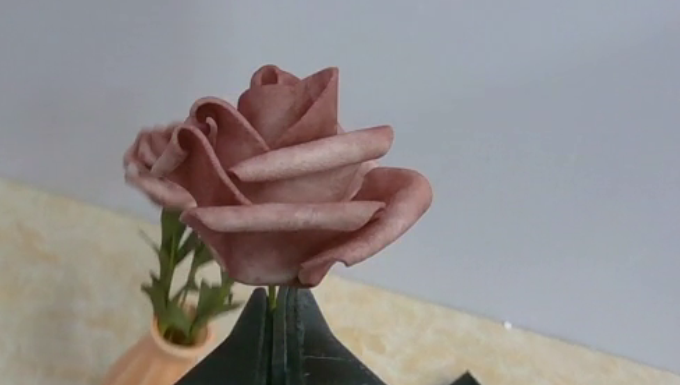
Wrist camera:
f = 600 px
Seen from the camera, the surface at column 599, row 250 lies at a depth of 26.7 inches.
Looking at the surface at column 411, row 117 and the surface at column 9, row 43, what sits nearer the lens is the surface at column 9, row 43.
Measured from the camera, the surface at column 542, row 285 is 27.6 inches away.
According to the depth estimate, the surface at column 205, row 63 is 19.1 inches from the camera.
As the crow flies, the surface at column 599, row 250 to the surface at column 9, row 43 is 24.1 inches.
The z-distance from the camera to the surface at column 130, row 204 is 21.8 inches.
